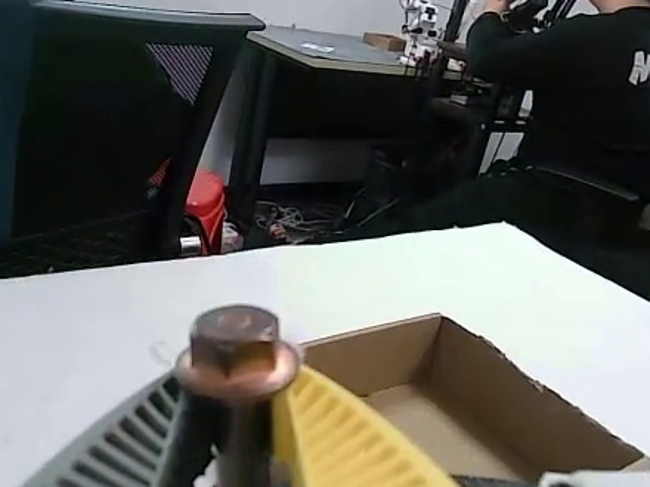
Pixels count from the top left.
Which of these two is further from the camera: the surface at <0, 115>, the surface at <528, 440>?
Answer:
The surface at <0, 115>
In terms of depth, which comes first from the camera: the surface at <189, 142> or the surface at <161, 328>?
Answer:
The surface at <161, 328>
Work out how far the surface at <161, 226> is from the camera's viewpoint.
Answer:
88.5 cm
